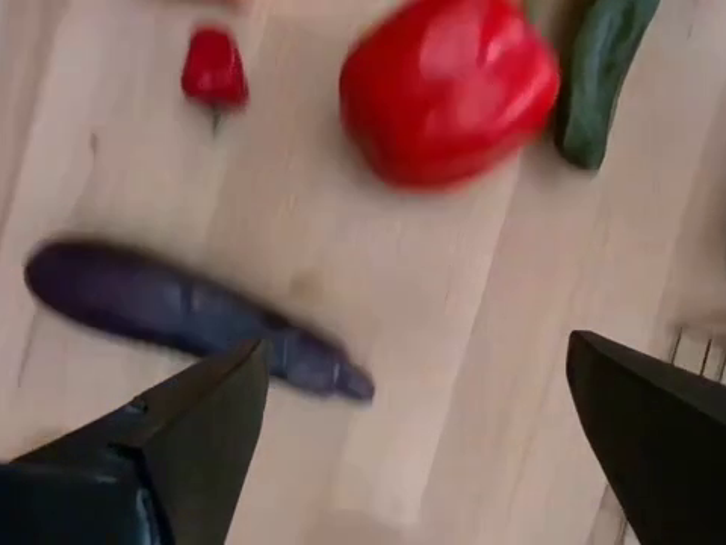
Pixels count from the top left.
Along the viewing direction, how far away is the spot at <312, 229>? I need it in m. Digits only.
0.248
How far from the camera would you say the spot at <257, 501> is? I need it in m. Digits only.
0.251
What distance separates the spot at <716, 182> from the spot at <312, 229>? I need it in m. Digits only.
0.214
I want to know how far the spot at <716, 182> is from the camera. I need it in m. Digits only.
0.256
